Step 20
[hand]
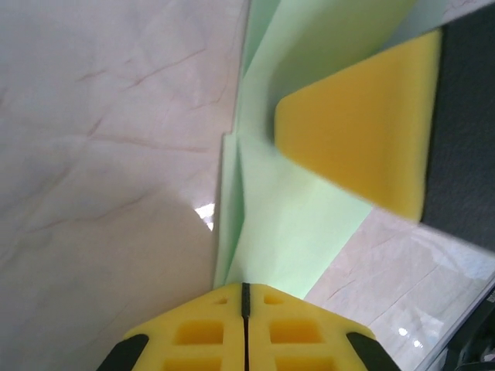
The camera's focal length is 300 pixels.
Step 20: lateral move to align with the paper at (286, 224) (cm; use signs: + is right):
1.3
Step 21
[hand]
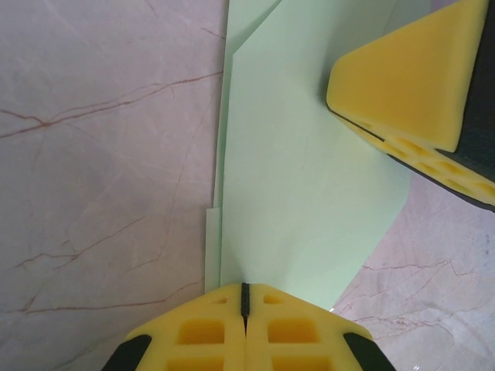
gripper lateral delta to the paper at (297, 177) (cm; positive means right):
1.7
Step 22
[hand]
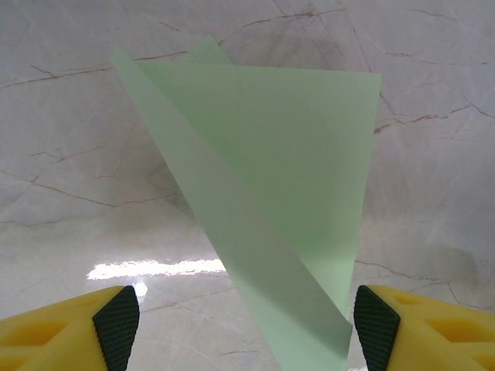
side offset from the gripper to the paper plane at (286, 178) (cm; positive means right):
1.7
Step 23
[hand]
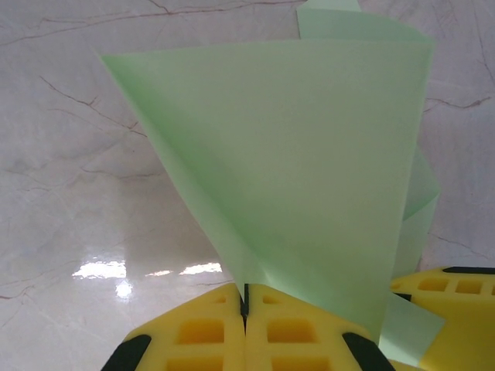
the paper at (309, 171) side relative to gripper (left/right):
right
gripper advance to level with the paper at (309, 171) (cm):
4.1
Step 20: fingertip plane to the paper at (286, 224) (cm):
1.5
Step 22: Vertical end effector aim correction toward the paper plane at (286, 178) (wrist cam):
up
